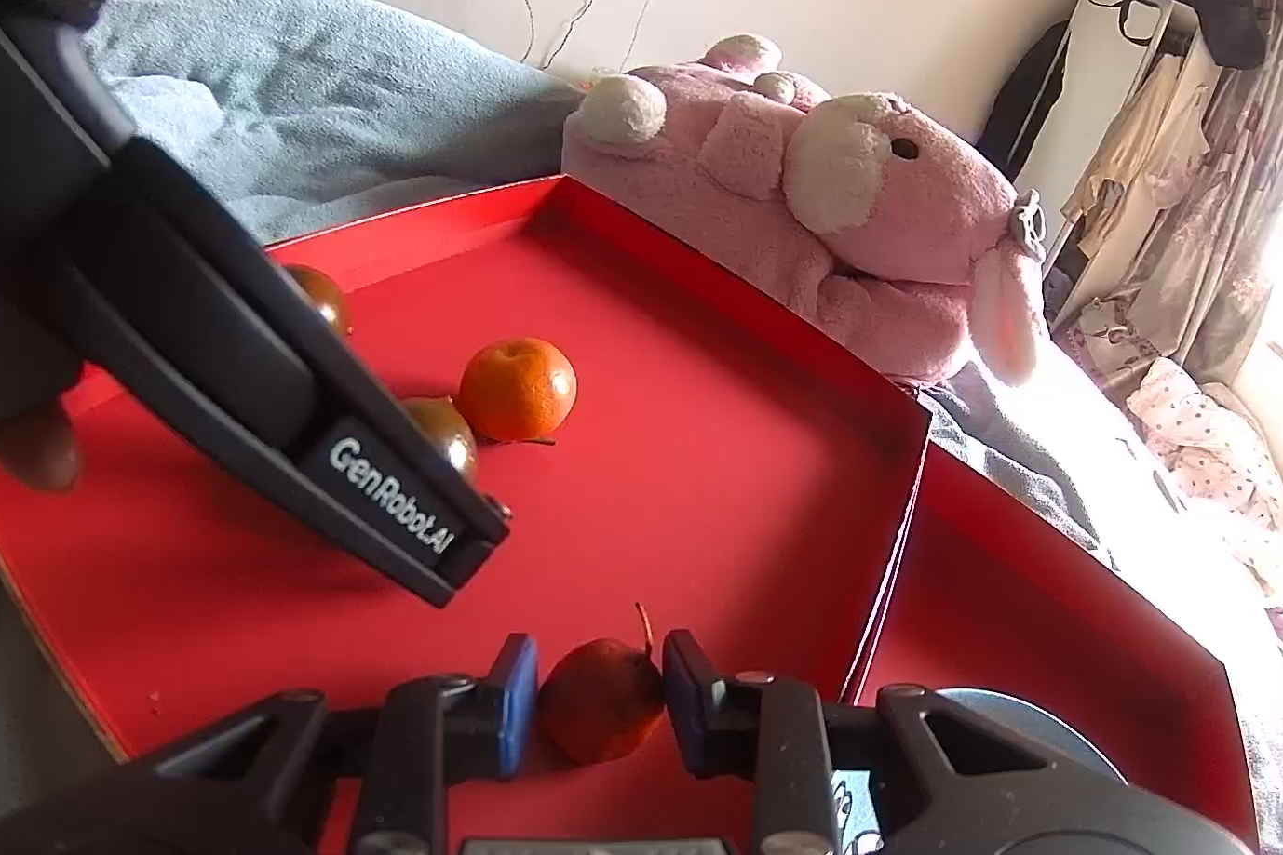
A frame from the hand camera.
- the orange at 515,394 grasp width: 1.6 inches.
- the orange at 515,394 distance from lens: 8.8 inches.
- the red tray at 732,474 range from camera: 10.7 inches.
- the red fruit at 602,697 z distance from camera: 5.3 inches.
